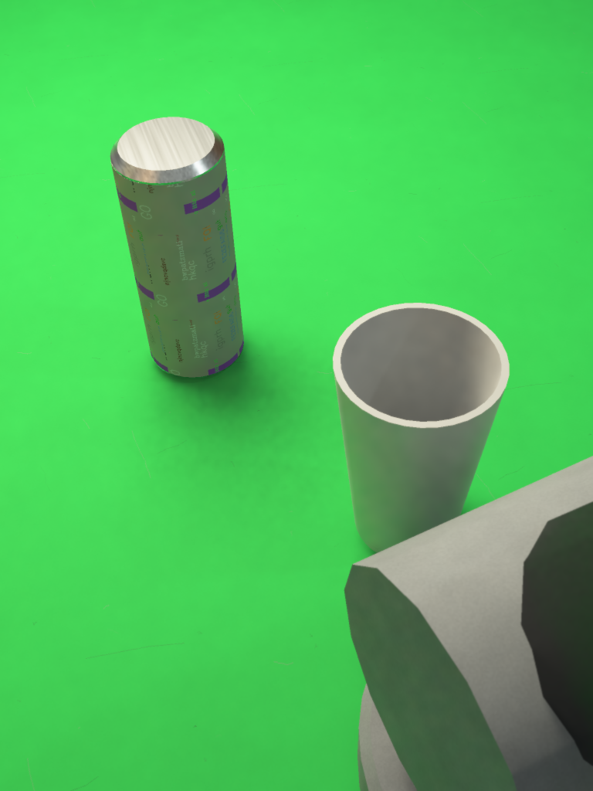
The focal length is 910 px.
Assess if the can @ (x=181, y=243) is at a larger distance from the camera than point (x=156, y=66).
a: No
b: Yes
a
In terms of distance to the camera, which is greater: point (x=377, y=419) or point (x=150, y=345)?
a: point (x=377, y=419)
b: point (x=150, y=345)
b
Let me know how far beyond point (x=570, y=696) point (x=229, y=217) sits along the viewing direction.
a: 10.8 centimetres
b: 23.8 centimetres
b
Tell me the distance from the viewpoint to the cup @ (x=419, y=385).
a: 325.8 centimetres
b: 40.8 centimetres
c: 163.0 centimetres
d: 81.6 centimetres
b
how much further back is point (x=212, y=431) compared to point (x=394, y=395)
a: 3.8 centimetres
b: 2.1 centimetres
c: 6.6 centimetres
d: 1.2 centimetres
c
